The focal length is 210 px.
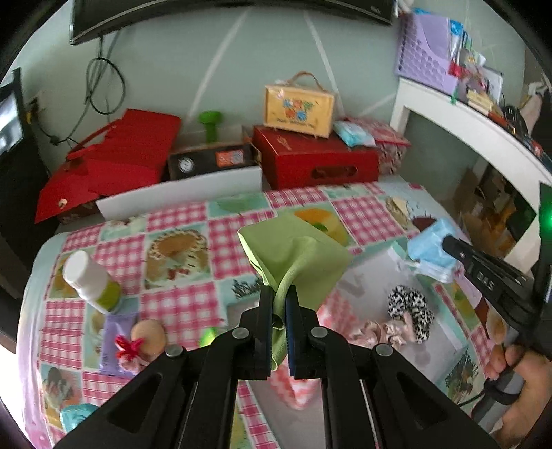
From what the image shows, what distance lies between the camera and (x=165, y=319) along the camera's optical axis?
0.25 meters

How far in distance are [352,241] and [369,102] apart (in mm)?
674

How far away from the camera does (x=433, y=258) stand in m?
0.20

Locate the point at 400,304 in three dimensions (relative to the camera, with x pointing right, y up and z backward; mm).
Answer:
(166, -88, -236)

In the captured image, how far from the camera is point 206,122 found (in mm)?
553

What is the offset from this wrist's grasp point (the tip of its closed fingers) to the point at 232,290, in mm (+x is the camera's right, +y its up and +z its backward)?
(-60, -40, -160)

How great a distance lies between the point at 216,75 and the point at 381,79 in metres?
0.62

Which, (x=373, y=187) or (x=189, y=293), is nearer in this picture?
(x=189, y=293)

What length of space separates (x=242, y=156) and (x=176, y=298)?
1.046 ft

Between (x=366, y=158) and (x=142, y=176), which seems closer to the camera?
(x=142, y=176)

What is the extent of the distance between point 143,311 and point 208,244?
0.510ft

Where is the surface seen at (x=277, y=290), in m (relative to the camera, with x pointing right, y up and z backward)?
(0.002, -0.030, -0.117)

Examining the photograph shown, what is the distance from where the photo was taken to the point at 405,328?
21.8 centimetres

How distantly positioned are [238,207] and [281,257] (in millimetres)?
286

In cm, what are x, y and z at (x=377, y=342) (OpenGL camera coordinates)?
(12.2, -12.6, -21.0)

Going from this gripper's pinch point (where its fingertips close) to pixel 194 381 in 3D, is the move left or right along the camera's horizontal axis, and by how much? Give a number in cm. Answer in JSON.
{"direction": "left", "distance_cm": 2.9}

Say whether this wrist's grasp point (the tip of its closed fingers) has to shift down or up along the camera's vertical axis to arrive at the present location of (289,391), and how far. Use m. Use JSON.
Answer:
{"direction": "down", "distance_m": 0.140}

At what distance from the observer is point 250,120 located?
0.64 m

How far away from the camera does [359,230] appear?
0.38 metres

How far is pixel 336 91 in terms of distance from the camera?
615 millimetres

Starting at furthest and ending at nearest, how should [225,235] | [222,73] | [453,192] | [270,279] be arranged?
1. [453,192]
2. [222,73]
3. [225,235]
4. [270,279]

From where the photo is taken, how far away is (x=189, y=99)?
0.53m

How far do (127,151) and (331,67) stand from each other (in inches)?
26.90

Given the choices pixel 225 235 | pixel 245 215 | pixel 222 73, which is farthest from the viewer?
pixel 222 73

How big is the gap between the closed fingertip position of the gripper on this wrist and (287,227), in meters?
0.05

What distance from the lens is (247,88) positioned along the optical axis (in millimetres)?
555

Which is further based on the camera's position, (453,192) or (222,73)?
(453,192)
